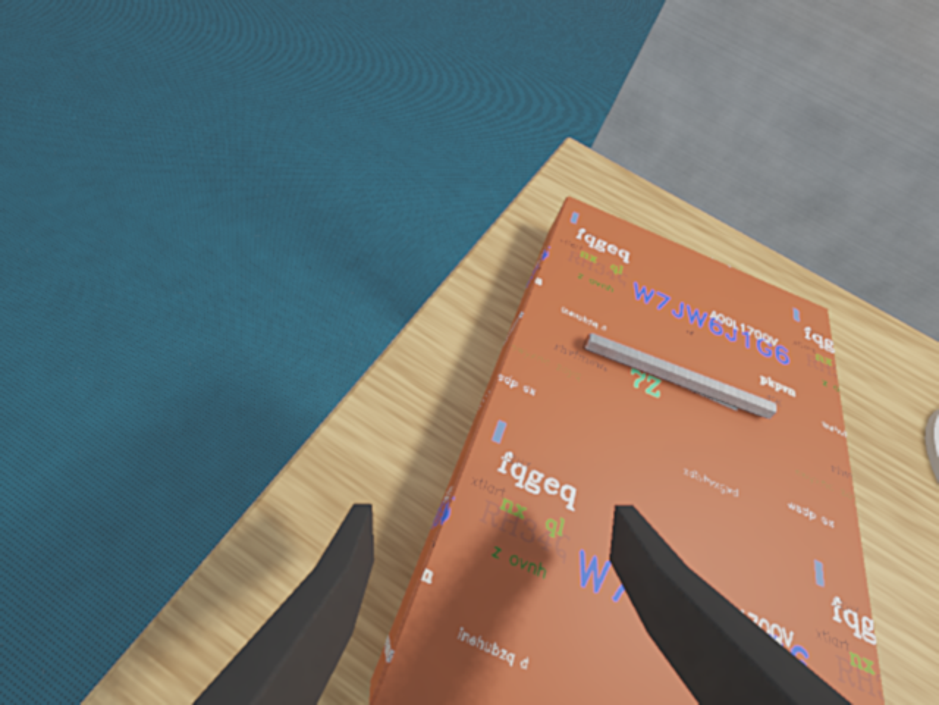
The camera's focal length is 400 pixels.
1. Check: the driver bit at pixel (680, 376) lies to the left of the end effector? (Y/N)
N
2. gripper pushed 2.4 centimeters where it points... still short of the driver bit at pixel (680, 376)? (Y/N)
Y
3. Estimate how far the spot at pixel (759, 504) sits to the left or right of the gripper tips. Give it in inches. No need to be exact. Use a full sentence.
Lining my fingers up with the spot at pixel (759, 504) takes a sideways move of 4 inches right.
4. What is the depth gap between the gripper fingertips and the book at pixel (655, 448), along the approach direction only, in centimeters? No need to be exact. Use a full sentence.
Looking down the gripper's axis, the fingertips are behind the book at pixel (655, 448) by 4 centimeters.
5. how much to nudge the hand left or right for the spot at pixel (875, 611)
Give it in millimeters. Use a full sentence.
The lateral move that lines the hand up with the spot at pixel (875, 611) is 157 millimeters right.
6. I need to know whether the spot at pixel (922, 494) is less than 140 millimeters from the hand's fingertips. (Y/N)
N
